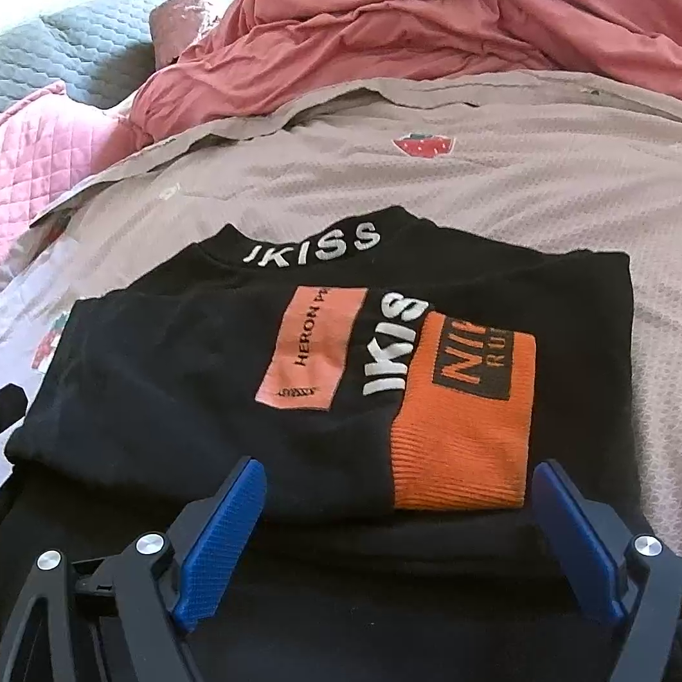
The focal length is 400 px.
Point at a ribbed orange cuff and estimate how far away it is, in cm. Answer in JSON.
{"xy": [460, 412], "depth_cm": 14.9}
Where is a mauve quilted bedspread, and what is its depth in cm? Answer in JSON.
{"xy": [531, 182], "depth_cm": 27.2}
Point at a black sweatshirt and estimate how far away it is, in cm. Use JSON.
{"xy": [197, 356], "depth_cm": 18.8}
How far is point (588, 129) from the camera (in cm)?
31.6
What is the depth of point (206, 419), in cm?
16.5
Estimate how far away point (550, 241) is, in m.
0.231
